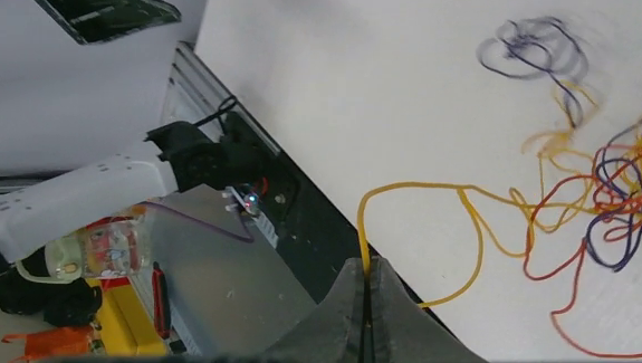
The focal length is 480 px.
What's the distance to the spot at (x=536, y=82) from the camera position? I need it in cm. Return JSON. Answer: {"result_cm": 40.4}
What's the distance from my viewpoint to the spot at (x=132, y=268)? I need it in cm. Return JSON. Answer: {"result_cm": 105.0}
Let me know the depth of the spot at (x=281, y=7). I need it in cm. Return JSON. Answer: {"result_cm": 65.3}
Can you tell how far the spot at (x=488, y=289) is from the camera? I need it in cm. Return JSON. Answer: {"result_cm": 45.2}
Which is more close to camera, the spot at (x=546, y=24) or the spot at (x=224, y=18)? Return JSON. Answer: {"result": "spot at (x=546, y=24)"}
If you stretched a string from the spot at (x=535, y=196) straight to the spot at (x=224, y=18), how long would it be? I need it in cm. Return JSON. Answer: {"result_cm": 54.9}
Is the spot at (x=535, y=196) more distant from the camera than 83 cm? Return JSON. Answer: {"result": false}
